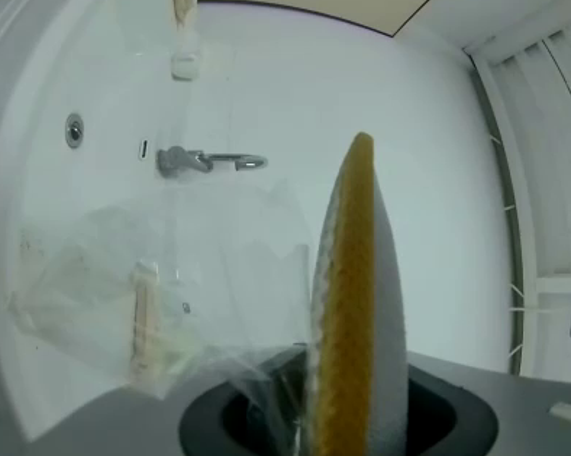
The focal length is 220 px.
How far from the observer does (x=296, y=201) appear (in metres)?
0.662

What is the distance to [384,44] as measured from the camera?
3.023 feet

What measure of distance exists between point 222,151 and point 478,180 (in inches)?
53.63

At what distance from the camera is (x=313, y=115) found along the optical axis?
2.379 ft

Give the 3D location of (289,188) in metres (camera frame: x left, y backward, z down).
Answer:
(-0.009, -0.663, -0.118)

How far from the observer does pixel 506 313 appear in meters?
0.900

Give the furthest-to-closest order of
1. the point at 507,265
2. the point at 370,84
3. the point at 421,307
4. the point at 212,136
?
1. the point at 507,265
2. the point at 370,84
3. the point at 421,307
4. the point at 212,136

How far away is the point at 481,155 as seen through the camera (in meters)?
1.026

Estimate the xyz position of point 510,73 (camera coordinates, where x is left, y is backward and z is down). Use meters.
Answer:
(-1.646, -0.932, -1.298)

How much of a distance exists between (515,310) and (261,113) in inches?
73.72

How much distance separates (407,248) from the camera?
746 mm

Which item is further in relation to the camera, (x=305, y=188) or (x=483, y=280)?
(x=483, y=280)

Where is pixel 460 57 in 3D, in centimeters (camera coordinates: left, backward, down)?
(-130.7, -115.9, -145.6)

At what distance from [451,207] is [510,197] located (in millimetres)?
775

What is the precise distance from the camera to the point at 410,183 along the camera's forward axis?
0.802 meters

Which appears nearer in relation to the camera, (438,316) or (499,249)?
(438,316)

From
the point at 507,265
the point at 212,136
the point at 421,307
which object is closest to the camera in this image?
the point at 212,136

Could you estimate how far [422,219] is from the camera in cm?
78.9

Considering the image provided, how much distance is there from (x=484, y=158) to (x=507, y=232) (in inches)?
21.69

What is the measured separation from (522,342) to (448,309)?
3.089ft

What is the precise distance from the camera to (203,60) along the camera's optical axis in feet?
2.119

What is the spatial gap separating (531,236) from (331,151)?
1.430m

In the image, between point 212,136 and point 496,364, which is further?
point 496,364
